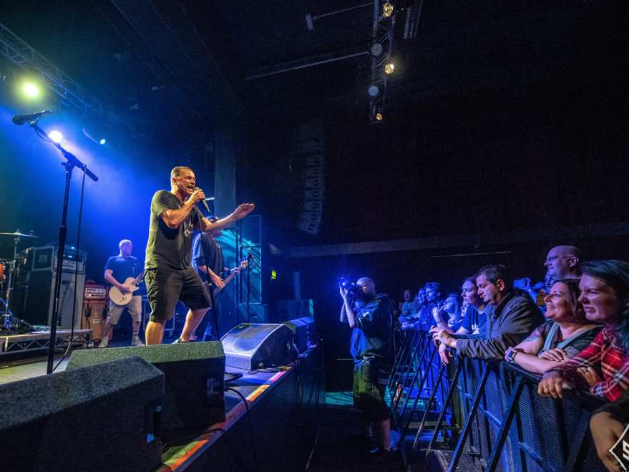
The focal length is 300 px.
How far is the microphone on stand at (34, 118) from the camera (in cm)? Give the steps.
Opposite edges: (11, 119), (51, 113)
Actual span ≈ 33.2 cm
Span in the image = √((51 - 11)² + (119 - 113)²) = 40 px
Distance from the camera = focal length · actual span / span in the image = 300 · 33.2 / 40 = 249.0 cm
